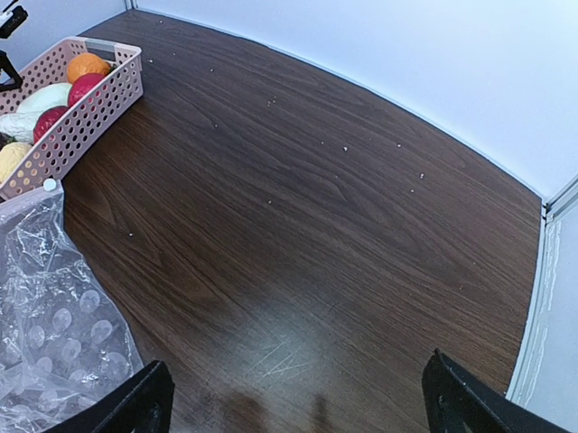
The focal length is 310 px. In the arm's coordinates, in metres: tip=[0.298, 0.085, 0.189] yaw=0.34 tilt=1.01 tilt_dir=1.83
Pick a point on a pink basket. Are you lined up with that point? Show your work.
Pink basket: at (52, 155)
Going straight down, the gripper lands at: (274, 390)
Offset right in the image ≈ -0.295 m
Offset up in the image ≈ 0.231 m
Image right, in the arm's axes = (cos(yaw), sin(yaw)) = (cos(0.34), sin(0.34)) = (0.943, 0.333)
Image up, in the arm's axes = (-sin(yaw), cos(yaw)) = (-0.333, 0.943)
Move = offset right × image right + offset up × image up = -0.295 × (0.943, 0.333) + 0.231 × (-0.333, 0.943) = (-0.355, 0.120) m
New position = tip + move = (0.298, 0.085) + (-0.355, 0.120) = (-0.057, 0.205) m
Length of the move = √((-0.355)² + 0.120²) = 0.375 m
Lined up (within 0.02 m)? 0.375 ≥ 0.02, so no
